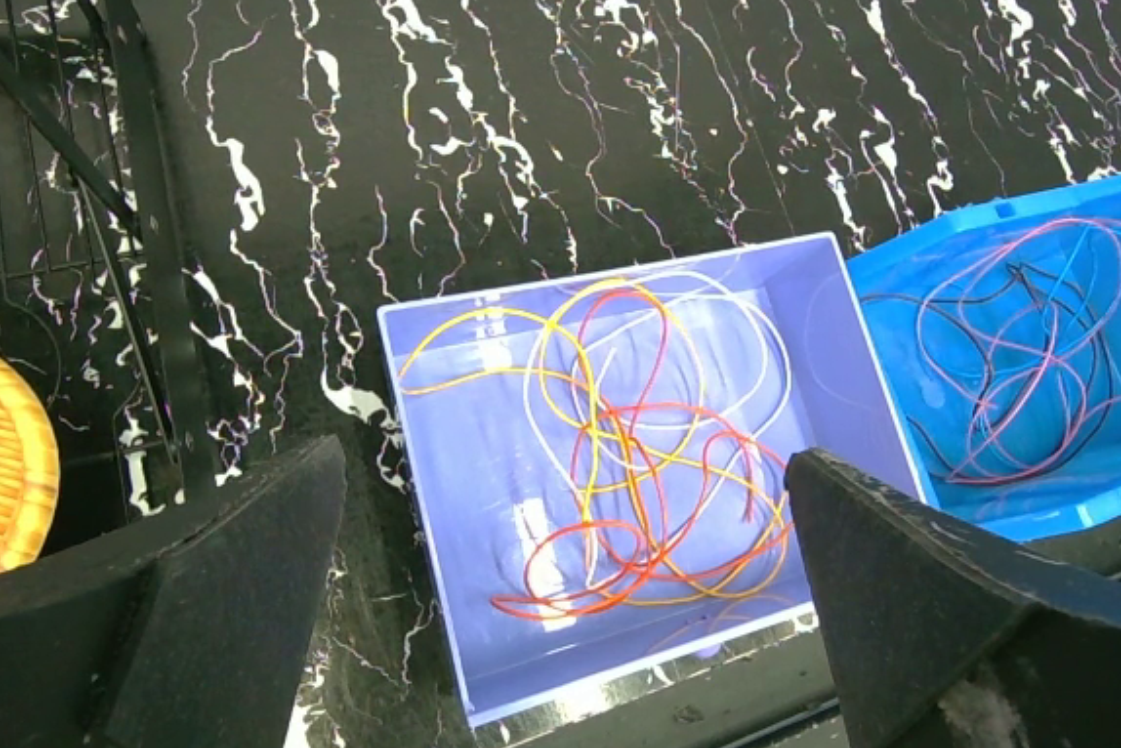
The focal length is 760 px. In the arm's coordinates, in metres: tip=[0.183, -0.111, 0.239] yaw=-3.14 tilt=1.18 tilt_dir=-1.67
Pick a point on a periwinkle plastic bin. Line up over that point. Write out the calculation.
Periwinkle plastic bin: at (485, 481)
Going straight down, the gripper lands at: (462, 544)
Error right in the image ≈ 0.009 m
Error up in the image ≈ 0.030 m
Image right, in the arm's axes = (cos(yaw), sin(yaw)) = (cos(-3.14), sin(-3.14)) = (-1.000, -0.002)
Image up, in the arm's axes = (-sin(yaw), cos(yaw)) = (0.002, -1.000)
Move = error right × image right + error up × image up = 0.009 × (-1.000, -0.002) + 0.030 × (0.002, -1.000) = (-0.009, -0.030) m
New position = tip + move = (0.183, -0.111) + (-0.009, -0.030) = (0.174, -0.141) m
Distance to move = √((-0.009)² + (-0.030)²) = 0.031 m
Lined up before the move (within 0.02 m)? 0.031 ≥ 0.02, so no
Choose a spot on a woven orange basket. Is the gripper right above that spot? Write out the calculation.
Woven orange basket: at (6, 471)
Going straight down, the gripper lands at: (462, 544)
Error right in the image ≈ -0.173 m
Error up in the image ≈ 0.016 m
Image right, in the arm's axes = (cos(yaw), sin(yaw)) = (cos(-3.14), sin(-3.14)) = (-1.000, -0.002)
Image up, in the arm's axes = (-sin(yaw), cos(yaw)) = (0.002, -1.000)
Move = error right × image right + error up × image up = -0.173 × (-1.000, -0.002) + 0.016 × (0.002, -1.000) = (0.173, -0.016) m
New position = tip + move = (0.183, -0.111) + (0.173, -0.016) = (0.356, -0.127) m
Distance to move = √(0.173² + (-0.016)²) = 0.174 m
Lined up (within 0.02 m)? 0.174 ≥ 0.02, so no
